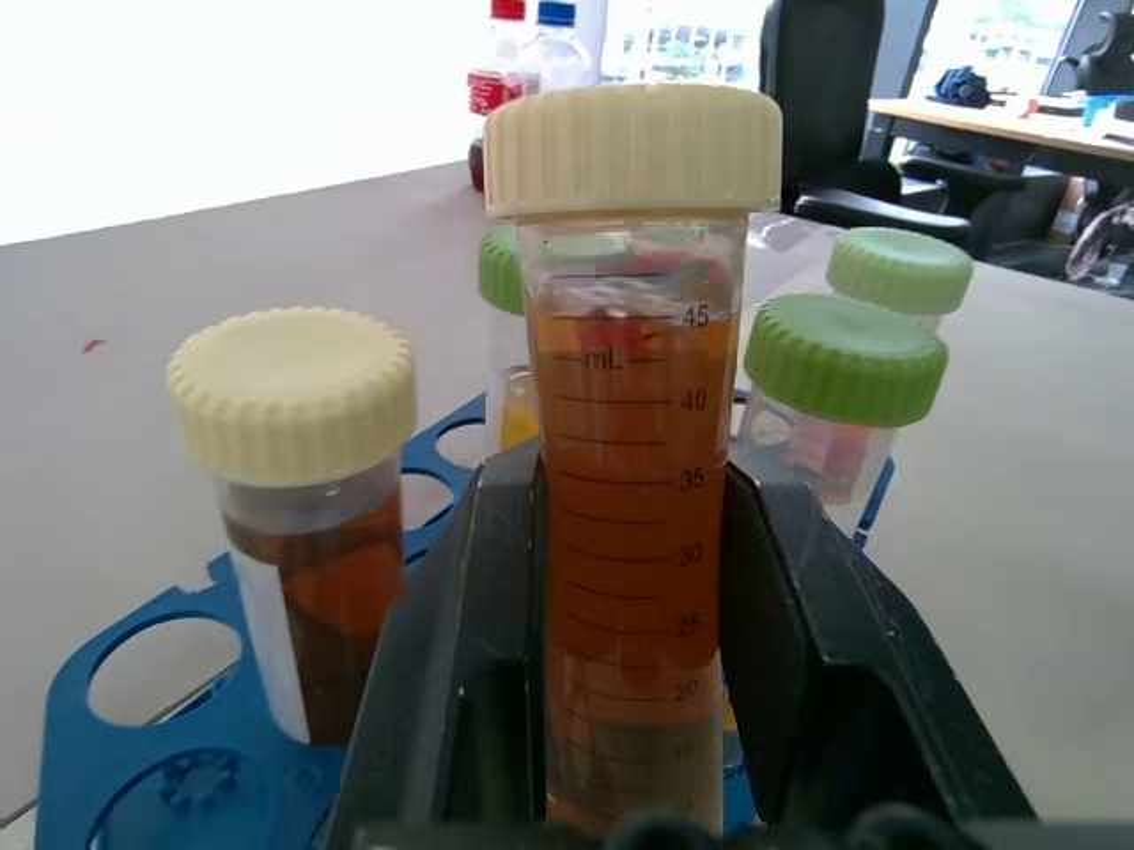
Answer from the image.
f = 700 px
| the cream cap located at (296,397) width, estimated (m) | 0.033 |
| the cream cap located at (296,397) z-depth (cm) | 9.5 |
